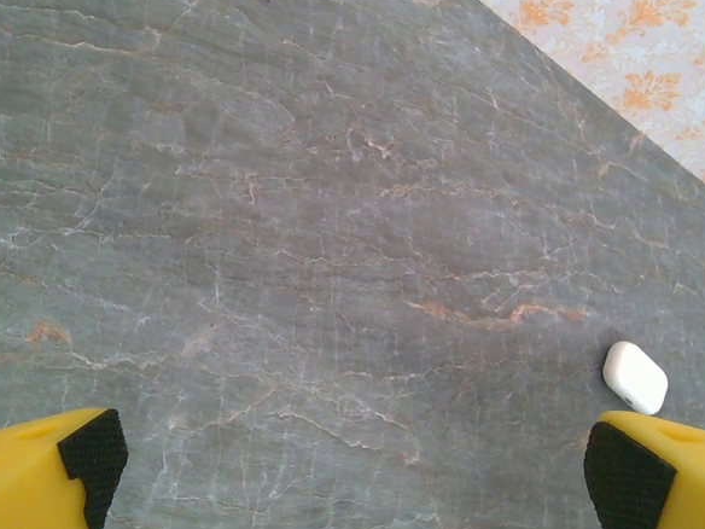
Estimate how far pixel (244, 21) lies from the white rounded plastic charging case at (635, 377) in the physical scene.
411 millimetres.
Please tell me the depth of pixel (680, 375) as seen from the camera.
441 millimetres.
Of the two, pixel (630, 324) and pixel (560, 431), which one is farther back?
Pixel (630, 324).
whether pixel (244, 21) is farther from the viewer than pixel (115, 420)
Yes.
